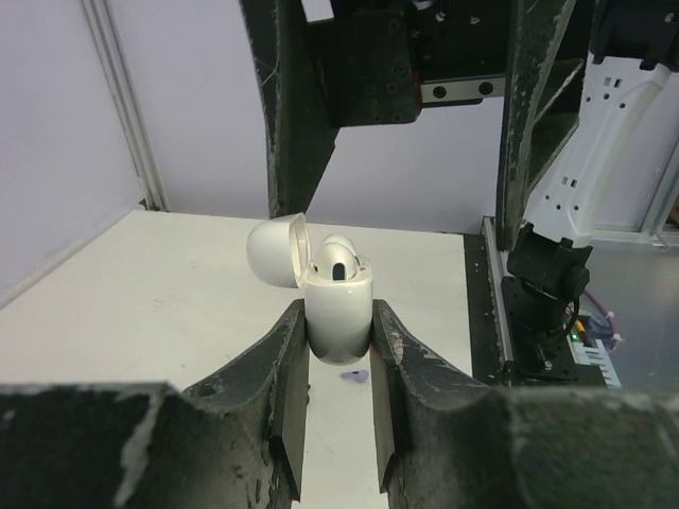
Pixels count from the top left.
Prompt: Out of the spot at (x=614, y=349) and the spot at (x=324, y=481), which is closer in?
Response: The spot at (x=324, y=481)

Prompt: Do you think the spot at (x=620, y=366) or the spot at (x=25, y=72) is closer to the camera?
Response: The spot at (x=620, y=366)

Prompt: For the spot at (x=121, y=81) and the spot at (x=430, y=18), which is farther from the camera?
Response: The spot at (x=121, y=81)

Prompt: If I'm looking through this camera, how far away is the spot at (x=112, y=360)? Round it. Say it as you would aloud.
Response: Twenty-one inches

Prompt: What's the straight distance from the spot at (x=324, y=481) over to the spot at (x=614, y=349)? Round it. Say it as you would aloud.
Response: Sixteen inches

Prompt: Can you measure the spot at (x=112, y=360) to the spot at (x=121, y=81)? Round it. Say it as you would aloud.
Response: Twenty-two inches

